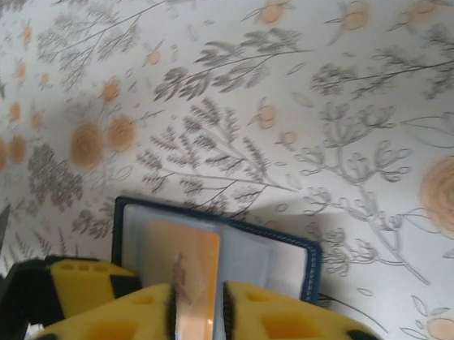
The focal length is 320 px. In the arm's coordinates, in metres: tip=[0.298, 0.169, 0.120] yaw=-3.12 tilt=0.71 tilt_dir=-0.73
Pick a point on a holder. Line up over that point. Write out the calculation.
Holder: pixel (307, 265)
Spot straight below the gripper: (288, 243)
Offset right in the picture ~ 0.009 m
Offset up in the picture ~ -0.011 m
Picture right, in the arm's axes = (cos(yaw), sin(yaw)) = (cos(-3.12), sin(-3.12)) = (-1.000, -0.022)
Picture up, in the arm's axes = (-sin(yaw), cos(yaw)) = (0.022, -1.000)
Move = offset right * picture right + offset up * picture up = 0.009 * (-1.000, -0.022) + (-0.011) * (0.022, -1.000) = (-0.009, 0.011) m
New position = tip + move = (0.298, 0.169) + (-0.009, 0.011) = (0.289, 0.180) m
Distance to move = sqrt((-0.009)**2 + 0.011**2) = 0.014 m
Lined up already (within 0.02 m)? 0.014 < 0.02, so yes
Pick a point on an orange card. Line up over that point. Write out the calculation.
Orange card: pixel (194, 257)
Spot straight below the gripper: (288, 243)
Offset right in the picture ~ -0.060 m
Offset up in the picture ~ -0.014 m
Picture right, in the arm's axes = (cos(yaw), sin(yaw)) = (cos(-3.12), sin(-3.12)) = (-1.000, -0.022)
Picture up, in the arm's axes = (-sin(yaw), cos(yaw)) = (0.022, -1.000)
Move = offset right * picture right + offset up * picture up = -0.060 * (-1.000, -0.022) + (-0.014) * (0.022, -1.000) = (0.060, 0.015) m
New position = tip + move = (0.298, 0.169) + (0.060, 0.015) = (0.358, 0.184) m
Distance to move = sqrt(0.060**2 + 0.015**2) = 0.062 m
Lined up already (within 0.02 m)? 0.062 >= 0.02, so no
